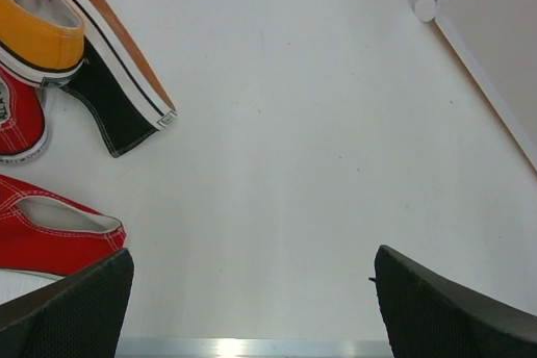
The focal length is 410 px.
From the camera's view, which way, left or right, would the orange shoe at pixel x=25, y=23 need to slide to meet the gripper?
right
With pixel columns counted from the left edge, is the orange shoe's column minus the centre column positive or negative?
negative
